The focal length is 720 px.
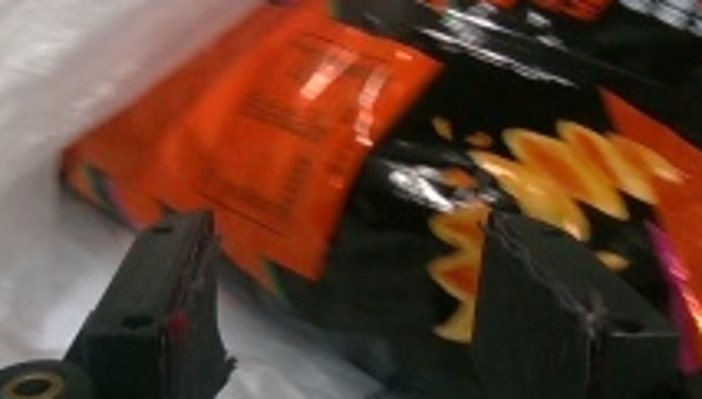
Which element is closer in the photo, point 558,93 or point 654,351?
point 654,351

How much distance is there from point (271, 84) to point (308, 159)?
0.99 inches

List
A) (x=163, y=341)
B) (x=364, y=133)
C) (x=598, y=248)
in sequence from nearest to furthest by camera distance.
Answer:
1. (x=163, y=341)
2. (x=598, y=248)
3. (x=364, y=133)

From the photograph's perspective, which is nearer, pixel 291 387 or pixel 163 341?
pixel 163 341

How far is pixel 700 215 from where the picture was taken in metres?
0.148

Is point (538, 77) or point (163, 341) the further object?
point (538, 77)

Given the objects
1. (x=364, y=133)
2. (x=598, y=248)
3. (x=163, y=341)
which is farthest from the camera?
(x=364, y=133)

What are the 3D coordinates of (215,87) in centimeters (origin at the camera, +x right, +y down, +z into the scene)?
(-3.6, -2.9, 18.7)

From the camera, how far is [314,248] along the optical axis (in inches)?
6.58

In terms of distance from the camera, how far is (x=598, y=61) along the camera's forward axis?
0.565ft

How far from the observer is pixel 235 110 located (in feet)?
0.597

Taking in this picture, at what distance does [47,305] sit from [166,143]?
6.2 cm

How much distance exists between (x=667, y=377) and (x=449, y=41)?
12.0cm

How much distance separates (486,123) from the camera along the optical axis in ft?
0.538

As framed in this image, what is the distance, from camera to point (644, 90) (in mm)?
166

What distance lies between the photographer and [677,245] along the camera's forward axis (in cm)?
14.4

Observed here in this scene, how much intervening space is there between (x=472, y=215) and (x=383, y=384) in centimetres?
5.5

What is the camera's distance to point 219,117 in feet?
0.600

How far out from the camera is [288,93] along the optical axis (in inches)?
7.06

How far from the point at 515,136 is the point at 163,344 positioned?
0.356 ft

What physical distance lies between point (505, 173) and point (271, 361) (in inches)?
3.12

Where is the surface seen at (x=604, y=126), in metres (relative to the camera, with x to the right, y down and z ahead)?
(0.054, -0.015, 0.160)

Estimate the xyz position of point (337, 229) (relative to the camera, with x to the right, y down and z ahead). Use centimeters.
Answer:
(-0.3, 0.7, 16.5)
